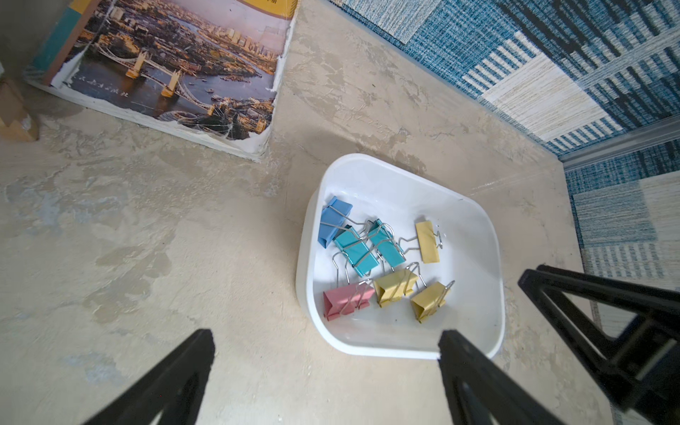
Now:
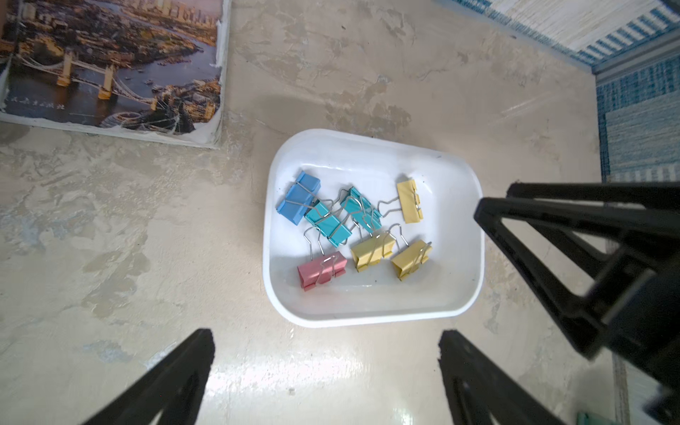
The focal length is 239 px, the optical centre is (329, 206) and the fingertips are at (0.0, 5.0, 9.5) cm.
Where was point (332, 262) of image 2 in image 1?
[364, 288]
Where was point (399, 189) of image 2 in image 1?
[418, 229]
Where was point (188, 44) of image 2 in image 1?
[249, 68]
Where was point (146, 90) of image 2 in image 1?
[206, 97]
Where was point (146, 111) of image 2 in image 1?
[202, 114]
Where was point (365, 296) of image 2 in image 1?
[387, 332]
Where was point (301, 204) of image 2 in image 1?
[335, 226]
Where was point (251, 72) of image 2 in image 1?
[297, 103]
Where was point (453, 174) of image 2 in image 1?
[470, 222]
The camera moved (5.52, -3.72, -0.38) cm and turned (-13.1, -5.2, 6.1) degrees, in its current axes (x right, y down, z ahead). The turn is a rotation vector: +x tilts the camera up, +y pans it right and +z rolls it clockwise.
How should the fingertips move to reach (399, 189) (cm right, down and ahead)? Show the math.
Match in image 1: (418, 229)
Lens distortion: small
With the camera's turn undone = (418, 229) rotated by (13.1, 5.2, -6.1) degrees = (444, 163)
Shift in x = 444 − 399 = 45 px
Pixels from centre = 444 − 329 = 115 px
Depth = (focal length × move right − pixels from centre × move ahead) / shift = (239 × 5.52 − 115 × (-0.38)) / 45 = (1319.28 − (-43.7)) / 45 = 1362.98 / 45 = 30.3 cm
Right of the camera ≈ 9.0 cm
Down from the camera ≈ -2.1 cm
From the fingertips = (right, down, depth) − fingertips = (9.0, -2.1, 30.3) − (0.0, 5.0, 9.5) = (9.0, -7.1, 20.8) cm
Between the fingers? no
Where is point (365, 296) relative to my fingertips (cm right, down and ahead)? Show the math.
Match in image 1: (387, 332)
Lens distortion: small
With the camera's turn undone = (387, 332) rotated by (13.1, 5.2, -6.1) degrees = (414, 264)
Shift in x = 414 − 365 = 49 px
Pixels from centre = 414 − 329 = 85 px
Depth = (focal length × move right − pixels from centre × move ahead) / shift = (239 × 5.52 − 85 × (-0.38)) / 49 = (1319.28 − (-32.3)) / 49 = 1351.58 / 49 = 27.6 cm
Right of the camera ≈ 4.2 cm
Down from the camera ≈ 9.7 cm
From the fingertips = (right, down, depth) − fingertips = (4.2, 9.7, 27.6) − (0.0, 5.0, 9.5) = (4.2, 4.7, 18.1) cm
Between the fingers? no
